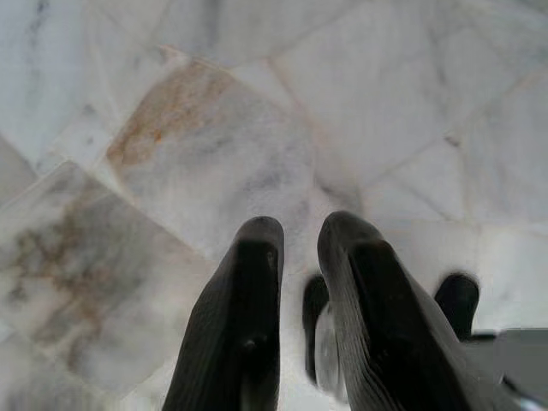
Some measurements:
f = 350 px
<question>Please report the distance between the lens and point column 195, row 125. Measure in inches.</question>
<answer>Maybe 27.5 in.</answer>
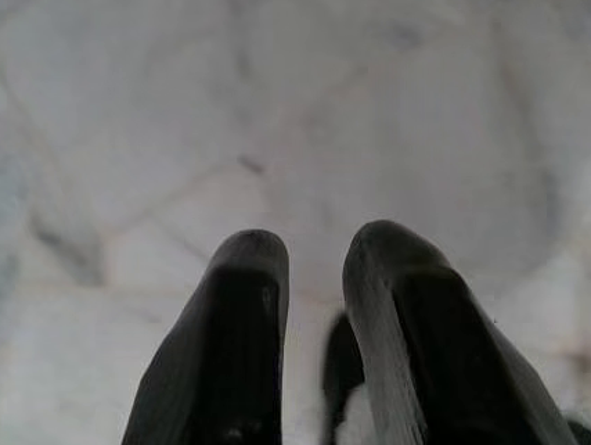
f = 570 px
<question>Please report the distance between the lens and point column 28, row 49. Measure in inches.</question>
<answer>Maybe 30.3 in.</answer>
